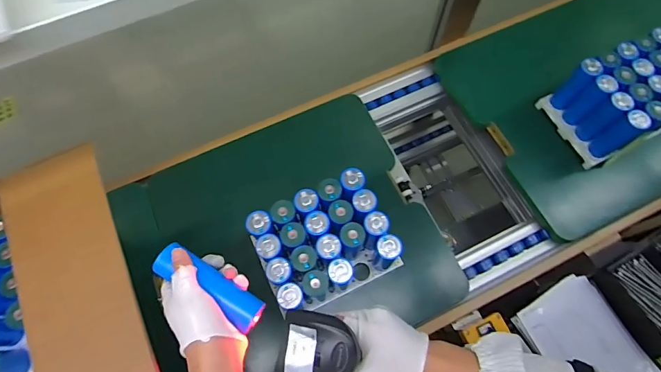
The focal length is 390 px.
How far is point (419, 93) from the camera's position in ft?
3.14

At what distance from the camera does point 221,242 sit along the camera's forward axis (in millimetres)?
937

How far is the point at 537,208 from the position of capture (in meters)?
0.79

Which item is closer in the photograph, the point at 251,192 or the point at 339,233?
the point at 339,233

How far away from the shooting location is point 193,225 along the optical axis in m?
0.91

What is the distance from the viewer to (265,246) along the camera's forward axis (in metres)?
0.62

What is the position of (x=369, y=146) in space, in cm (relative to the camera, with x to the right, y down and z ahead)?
(8.9, -9.1, 88.2)

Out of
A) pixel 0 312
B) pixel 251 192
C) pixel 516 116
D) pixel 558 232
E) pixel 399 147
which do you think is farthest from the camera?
pixel 399 147

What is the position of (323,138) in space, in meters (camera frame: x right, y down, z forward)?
(-0.018, -0.116, 0.933)

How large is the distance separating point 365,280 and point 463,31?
0.64m

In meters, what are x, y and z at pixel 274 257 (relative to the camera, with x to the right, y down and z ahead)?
(-0.088, 0.110, 0.612)

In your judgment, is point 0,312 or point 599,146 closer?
point 0,312

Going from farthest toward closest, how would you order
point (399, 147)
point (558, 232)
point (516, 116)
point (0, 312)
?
point (399, 147), point (516, 116), point (558, 232), point (0, 312)

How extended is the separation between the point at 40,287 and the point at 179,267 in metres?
0.24

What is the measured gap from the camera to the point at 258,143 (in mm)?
951

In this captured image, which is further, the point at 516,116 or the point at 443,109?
the point at 443,109

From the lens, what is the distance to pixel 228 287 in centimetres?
45.3

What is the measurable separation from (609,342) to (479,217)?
2.083 ft

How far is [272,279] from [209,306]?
18.3 centimetres

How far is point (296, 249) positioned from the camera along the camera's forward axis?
0.61 meters

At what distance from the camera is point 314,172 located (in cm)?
95.6

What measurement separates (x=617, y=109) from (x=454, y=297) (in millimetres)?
455

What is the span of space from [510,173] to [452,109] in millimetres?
263
